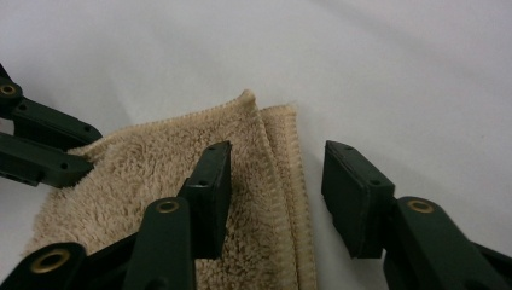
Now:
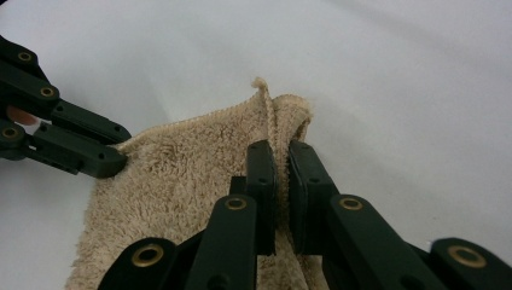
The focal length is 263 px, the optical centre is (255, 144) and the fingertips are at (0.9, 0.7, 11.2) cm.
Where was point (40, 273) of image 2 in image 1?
out of view
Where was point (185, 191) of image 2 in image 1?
[149, 193]
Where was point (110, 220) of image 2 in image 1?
[63, 225]
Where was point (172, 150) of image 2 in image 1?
[140, 149]
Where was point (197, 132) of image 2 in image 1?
[169, 134]
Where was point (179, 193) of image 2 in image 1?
[142, 195]
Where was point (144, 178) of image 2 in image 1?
[106, 178]
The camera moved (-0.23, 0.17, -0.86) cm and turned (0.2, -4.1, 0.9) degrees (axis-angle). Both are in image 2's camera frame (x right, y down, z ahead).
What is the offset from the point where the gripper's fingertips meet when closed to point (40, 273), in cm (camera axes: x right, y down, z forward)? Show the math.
Same point in image 1: out of view, so can't triangulate
Depth ~ 14.8 cm
Right of the camera = (x - centre x) * depth / focal length = (40 - 255) * 14.8 / 263 = -12.1 cm
Down from the camera = (y - centre y) * depth / focal length = (273 - 144) * 14.8 / 263 = 7.3 cm
Offset = (right, down, depth) - fingertips = (-12.1, 7.3, 14.8) - (0.9, 0.7, 11.2) = (-13.0, 6.6, 3.6) cm
Is that point where the fingertips would close? no
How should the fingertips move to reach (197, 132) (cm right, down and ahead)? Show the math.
Same point in image 1: (169, 134)
Lens distortion: small
Corrected for the turn = (169, 134) rotated by (-0.2, 4.1, -0.9) degrees = (189, 136)
Shift in x = 189 - 197 = -8 px, too small to triangulate
Depth ~ 13.0 cm
Right of the camera = (x - centre x) * depth / focal length = (197 - 255) * 13.0 / 263 = -2.9 cm
Down from the camera = (y - centre y) * depth / focal length = (132 - 144) * 13.0 / 263 = -0.6 cm
Offset = (right, down, depth) - fingertips = (-2.9, -0.6, 13.0) - (0.9, 0.7, 11.2) = (-3.8, -1.3, 1.8) cm
Is that point where the fingertips would close? no
